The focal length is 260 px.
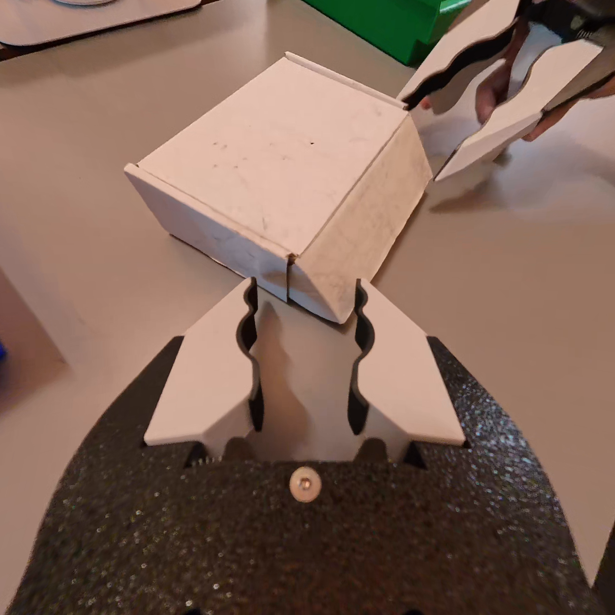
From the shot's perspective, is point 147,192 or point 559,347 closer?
point 147,192

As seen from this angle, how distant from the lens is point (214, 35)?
0.298 meters

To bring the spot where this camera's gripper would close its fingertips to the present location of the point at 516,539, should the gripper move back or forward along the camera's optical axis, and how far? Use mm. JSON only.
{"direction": "back", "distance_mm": 107}

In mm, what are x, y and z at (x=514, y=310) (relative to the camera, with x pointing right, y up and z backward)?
(149, -2, -186)

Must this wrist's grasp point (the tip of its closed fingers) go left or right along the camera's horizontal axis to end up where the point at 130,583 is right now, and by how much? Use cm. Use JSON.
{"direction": "left", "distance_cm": 2.7}

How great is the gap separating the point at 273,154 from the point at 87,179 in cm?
15.8

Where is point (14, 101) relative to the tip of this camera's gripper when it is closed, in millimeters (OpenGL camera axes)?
(-257, 167, -74)

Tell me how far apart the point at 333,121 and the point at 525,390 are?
211 millimetres

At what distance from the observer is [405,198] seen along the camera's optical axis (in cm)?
18.5

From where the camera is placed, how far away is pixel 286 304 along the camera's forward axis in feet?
0.570

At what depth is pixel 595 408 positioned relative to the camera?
0.161 m

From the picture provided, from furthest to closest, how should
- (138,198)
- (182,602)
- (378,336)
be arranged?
(138,198) → (378,336) → (182,602)

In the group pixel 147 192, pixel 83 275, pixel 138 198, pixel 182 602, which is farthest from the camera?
pixel 138 198

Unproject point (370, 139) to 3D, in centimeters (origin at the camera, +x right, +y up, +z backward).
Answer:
(4.0, 10.6, -16.3)

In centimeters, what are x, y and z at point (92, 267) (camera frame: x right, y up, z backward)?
(-14.3, 2.7, -17.2)

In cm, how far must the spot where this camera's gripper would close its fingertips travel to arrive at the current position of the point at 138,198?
15.3

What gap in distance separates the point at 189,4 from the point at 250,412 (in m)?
0.482

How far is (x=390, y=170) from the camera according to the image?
0.552 ft

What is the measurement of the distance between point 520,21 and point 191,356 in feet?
0.995

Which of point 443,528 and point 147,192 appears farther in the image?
point 147,192

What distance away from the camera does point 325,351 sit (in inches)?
6.40

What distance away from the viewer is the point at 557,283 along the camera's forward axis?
198 mm

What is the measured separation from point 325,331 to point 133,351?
0.384ft

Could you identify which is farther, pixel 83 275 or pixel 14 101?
pixel 14 101

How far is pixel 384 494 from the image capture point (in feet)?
0.160

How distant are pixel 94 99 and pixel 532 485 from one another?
0.380 m

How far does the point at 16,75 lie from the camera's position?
241mm
